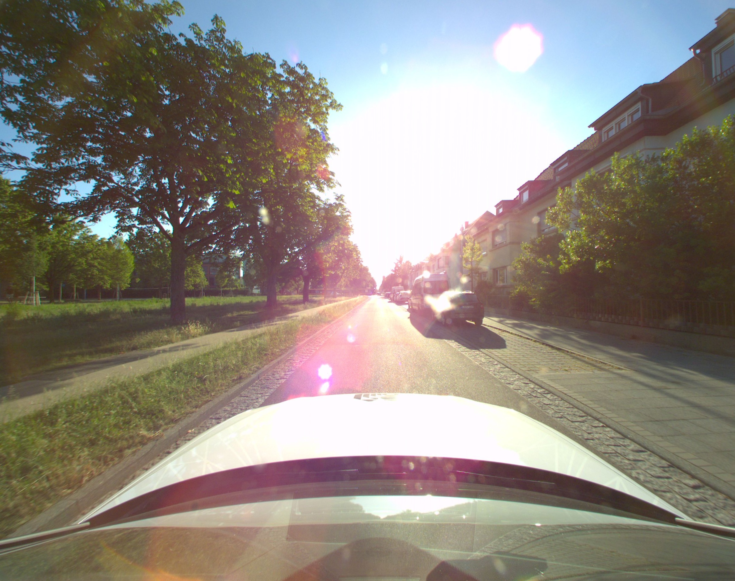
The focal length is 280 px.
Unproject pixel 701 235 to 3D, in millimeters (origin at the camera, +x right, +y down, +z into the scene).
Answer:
(7203, -1164, 6032)

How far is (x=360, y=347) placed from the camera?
7406 millimetres

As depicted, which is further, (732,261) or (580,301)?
(580,301)

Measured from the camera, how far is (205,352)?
6.17 meters

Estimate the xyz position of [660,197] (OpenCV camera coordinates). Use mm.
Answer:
(7019, -2205, 6701)

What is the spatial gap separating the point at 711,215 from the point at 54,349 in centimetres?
1427

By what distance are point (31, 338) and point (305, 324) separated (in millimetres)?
7739

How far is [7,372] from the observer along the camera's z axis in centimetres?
477

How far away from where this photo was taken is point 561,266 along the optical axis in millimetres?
9262

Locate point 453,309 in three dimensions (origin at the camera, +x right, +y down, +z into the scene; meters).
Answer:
(3.34, 0.85, 11.33)

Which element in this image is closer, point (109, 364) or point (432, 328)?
point (109, 364)

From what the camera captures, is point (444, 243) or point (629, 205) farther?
point (444, 243)

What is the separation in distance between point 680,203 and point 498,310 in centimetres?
1074

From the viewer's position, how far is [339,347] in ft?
24.5

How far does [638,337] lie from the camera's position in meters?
7.57

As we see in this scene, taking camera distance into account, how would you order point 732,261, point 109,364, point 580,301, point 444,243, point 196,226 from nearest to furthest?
point 109,364 → point 732,261 → point 580,301 → point 196,226 → point 444,243

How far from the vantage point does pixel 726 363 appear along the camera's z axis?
5.05m

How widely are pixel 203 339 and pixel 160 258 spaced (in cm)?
4136

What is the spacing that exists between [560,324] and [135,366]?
1281 centimetres

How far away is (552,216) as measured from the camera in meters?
9.12

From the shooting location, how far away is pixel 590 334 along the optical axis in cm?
834

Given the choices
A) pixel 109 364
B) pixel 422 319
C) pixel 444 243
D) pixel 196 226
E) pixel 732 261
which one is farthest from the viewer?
pixel 444 243

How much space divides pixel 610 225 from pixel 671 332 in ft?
9.65
